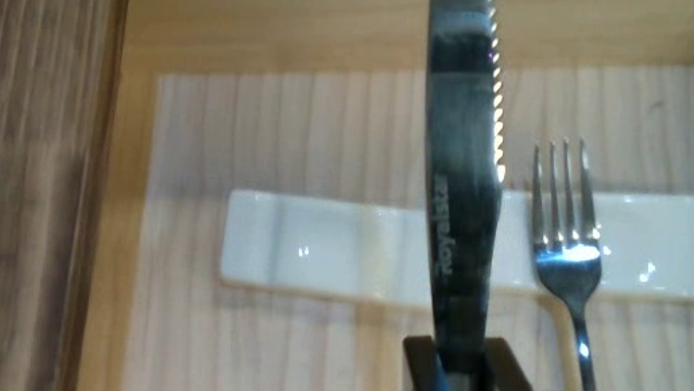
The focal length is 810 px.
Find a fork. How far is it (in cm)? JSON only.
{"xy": [566, 236], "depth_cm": 35.2}
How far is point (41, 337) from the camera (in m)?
0.30
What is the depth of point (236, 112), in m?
0.42
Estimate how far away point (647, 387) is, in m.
0.35
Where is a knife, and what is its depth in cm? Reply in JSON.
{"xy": [465, 148], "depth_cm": 15.8}
